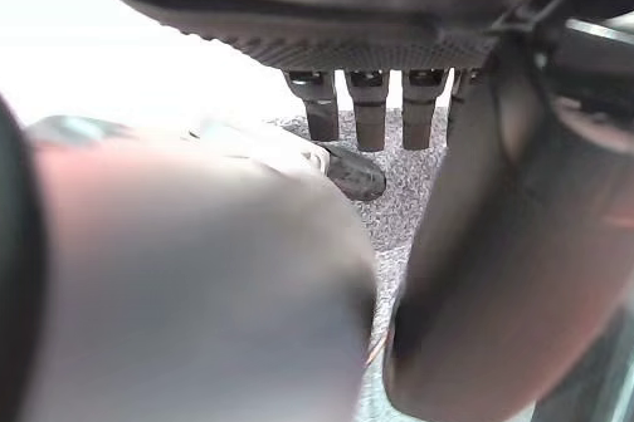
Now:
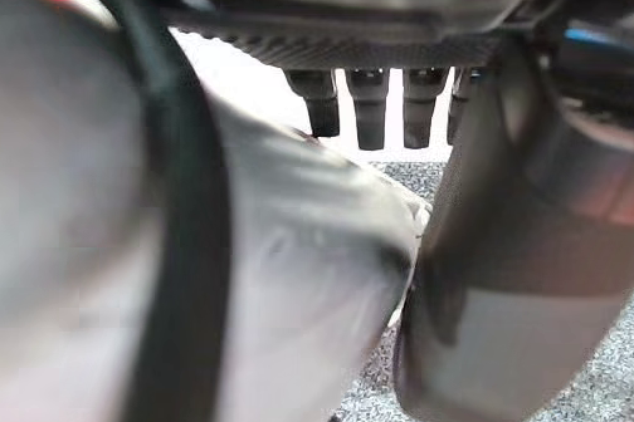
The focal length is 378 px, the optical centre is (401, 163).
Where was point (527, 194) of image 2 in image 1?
on the gripper
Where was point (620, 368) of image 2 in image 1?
hidden
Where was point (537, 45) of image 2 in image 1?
on the gripper
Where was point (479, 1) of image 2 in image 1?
on the gripper
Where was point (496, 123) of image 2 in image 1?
on the gripper
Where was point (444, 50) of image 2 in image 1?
on the gripper
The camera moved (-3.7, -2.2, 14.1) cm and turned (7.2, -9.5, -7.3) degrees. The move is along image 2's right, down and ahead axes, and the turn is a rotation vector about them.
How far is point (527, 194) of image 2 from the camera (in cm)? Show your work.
Same point in image 1: it moves with the camera, so can't triangulate
Depth: about 6.3 cm
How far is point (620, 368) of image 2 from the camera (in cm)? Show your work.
Same point in image 1: hidden, so can't triangulate
Depth: about 48.3 cm
